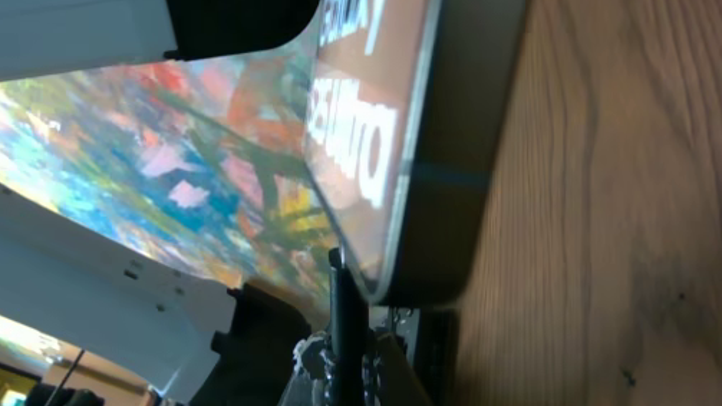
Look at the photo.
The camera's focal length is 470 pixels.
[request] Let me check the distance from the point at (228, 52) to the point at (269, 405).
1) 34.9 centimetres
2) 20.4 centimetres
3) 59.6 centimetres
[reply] 2
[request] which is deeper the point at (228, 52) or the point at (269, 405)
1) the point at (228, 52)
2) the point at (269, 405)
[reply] 2
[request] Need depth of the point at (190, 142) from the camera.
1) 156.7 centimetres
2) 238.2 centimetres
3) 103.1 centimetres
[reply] 3
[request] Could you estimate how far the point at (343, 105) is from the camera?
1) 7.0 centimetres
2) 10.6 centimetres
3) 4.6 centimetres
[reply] 1
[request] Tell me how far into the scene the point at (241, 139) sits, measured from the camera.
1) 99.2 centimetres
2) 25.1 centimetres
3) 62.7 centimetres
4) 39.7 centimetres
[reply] 1
